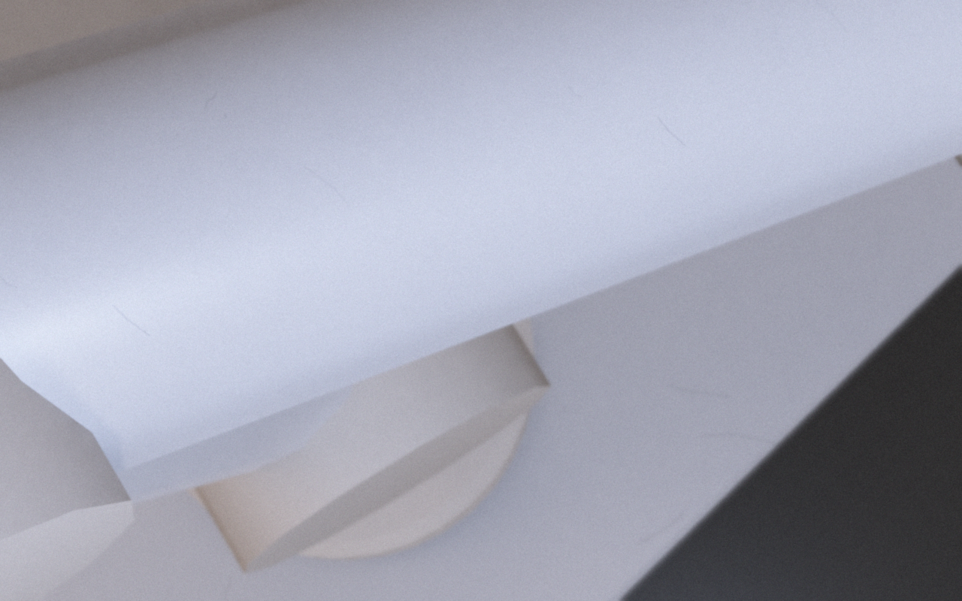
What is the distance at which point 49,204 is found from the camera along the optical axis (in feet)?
0.84

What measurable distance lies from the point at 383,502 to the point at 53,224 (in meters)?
0.23

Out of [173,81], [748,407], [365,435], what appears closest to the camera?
[173,81]

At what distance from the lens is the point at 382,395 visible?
1.330ft

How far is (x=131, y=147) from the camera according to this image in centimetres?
26.3

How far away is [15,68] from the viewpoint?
275mm

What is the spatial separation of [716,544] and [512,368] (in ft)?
2.84

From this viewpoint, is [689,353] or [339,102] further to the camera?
[689,353]

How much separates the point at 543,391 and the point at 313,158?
0.18 m

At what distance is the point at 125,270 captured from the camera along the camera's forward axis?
0.26 m

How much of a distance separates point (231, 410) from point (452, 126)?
51mm

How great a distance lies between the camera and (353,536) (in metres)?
0.51

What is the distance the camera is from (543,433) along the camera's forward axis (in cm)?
55.1

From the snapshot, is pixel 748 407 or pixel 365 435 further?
pixel 748 407

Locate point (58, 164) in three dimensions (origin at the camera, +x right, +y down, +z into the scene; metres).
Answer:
(-0.056, -0.018, 0.259)

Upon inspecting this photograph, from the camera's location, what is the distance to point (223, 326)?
0.27 m

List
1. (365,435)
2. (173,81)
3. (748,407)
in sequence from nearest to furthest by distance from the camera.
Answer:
(173,81) < (365,435) < (748,407)

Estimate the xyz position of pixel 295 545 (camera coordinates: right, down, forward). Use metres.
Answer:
(-0.042, 0.055, 0.445)

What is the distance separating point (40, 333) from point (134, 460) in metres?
0.03

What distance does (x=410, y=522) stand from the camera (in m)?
0.51

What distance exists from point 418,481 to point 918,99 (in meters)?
0.20

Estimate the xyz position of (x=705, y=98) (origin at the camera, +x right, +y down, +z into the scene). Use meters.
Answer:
(0.033, -0.030, 0.292)

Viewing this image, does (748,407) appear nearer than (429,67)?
No
